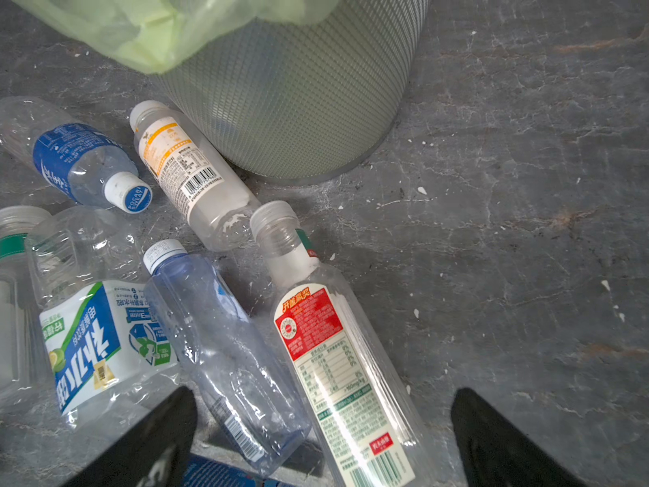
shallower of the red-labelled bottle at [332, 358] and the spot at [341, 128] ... The red-labelled bottle at [332, 358].
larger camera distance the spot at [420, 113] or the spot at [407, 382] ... The spot at [420, 113].
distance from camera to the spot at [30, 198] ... 30 centimetres.
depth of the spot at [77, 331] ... 19 centimetres.
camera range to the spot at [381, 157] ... 27 centimetres.
